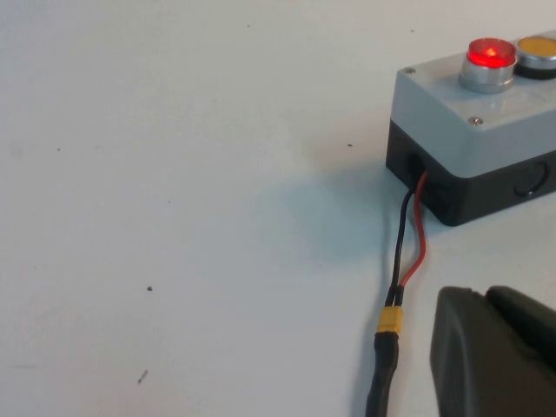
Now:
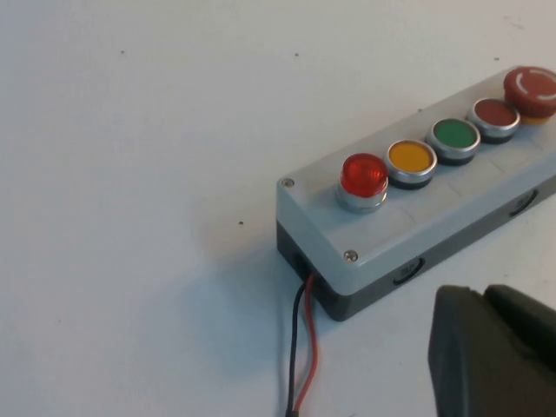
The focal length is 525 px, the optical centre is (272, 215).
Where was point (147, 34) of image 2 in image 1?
[271, 17]
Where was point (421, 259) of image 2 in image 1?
[547, 167]
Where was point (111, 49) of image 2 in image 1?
[238, 25]
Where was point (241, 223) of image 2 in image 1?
[349, 146]
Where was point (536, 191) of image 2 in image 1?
out of view
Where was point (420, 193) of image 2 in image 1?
[550, 83]
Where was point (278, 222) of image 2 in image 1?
[392, 124]
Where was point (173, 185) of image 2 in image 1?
[285, 116]
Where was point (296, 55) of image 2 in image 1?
[412, 33]
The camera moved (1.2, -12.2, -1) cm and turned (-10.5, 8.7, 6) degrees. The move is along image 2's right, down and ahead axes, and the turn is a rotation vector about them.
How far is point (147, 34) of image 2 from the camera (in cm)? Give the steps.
Match in image 1: (271, 17)
Lens distortion: small
With the camera's turn undone = (271, 17) rotated by (10.5, -8.7, -6) degrees = (158, -101)
Shift in y = -101 − 34 = -135 px
Pixels from centre = -101 − 215 = -316 px
Depth = (focal length × move down − pixels from centre × move ahead) ÷ shift = (525 × (-12.2) − (-316) × (-1)) ÷ (-135) = (-6405 − 316) ÷ (-135) = -6721 ÷ (-135) = 49.8 cm
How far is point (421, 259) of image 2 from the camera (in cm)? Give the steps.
Match in image 1: (547, 167)
Lens distortion: small
With the camera's turn undone = (547, 167) rotated by (10.5, -8.7, -6) degrees = (449, 49)
Shift in y = 49 − 259 = -210 px
Pixels from centre = 49 − 215 = -166 px
Depth = (focal length × move down − pixels from centre × move ahead) ÷ shift = (525 × (-12.2) − (-166) × (-1)) ÷ (-210) = (-6405 − 166) ÷ (-210) = -6571 ÷ (-210) = 31.3 cm
